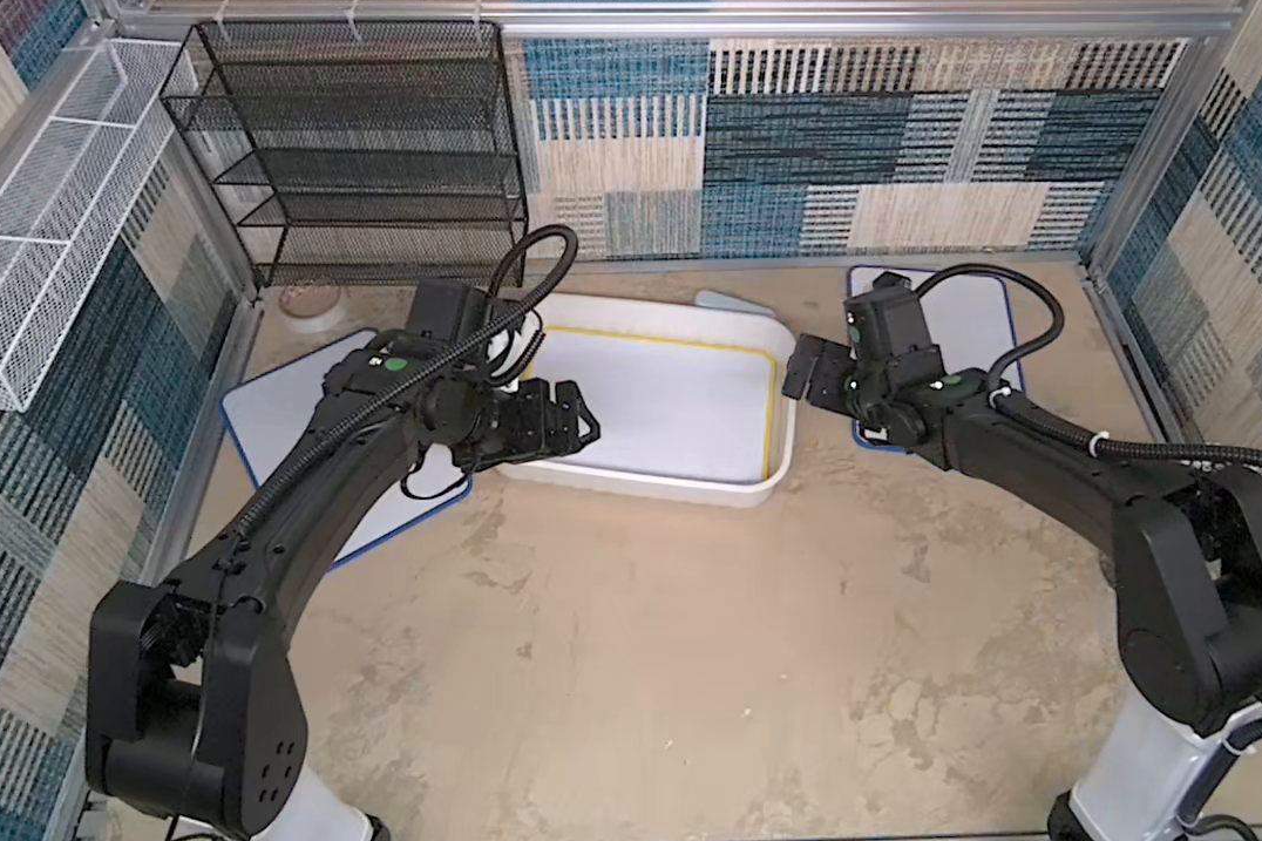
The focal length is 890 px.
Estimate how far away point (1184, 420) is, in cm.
110.4
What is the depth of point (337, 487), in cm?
53.6
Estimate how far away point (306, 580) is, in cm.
50.0
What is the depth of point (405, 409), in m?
0.591
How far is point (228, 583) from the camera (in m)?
0.467
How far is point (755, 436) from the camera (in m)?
1.033
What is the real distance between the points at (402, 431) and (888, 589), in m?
0.581
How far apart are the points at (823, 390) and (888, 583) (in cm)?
23.1
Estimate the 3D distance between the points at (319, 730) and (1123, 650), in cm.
69.2
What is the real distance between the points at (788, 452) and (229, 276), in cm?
80.4
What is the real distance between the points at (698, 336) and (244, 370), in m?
0.584
